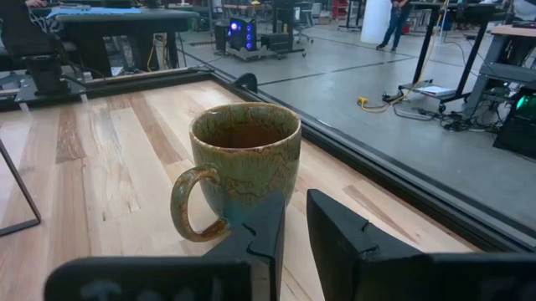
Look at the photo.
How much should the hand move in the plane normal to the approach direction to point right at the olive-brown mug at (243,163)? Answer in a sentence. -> The sideways and vertical offset from the gripper's axis to the olive-brown mug at (243,163) is 0.031 m to the left and 0.027 m down.
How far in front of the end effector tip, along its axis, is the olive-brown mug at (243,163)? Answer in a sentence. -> The forward offset of the olive-brown mug at (243,163) from the gripper's fingertips along the tool axis is 0.100 m.
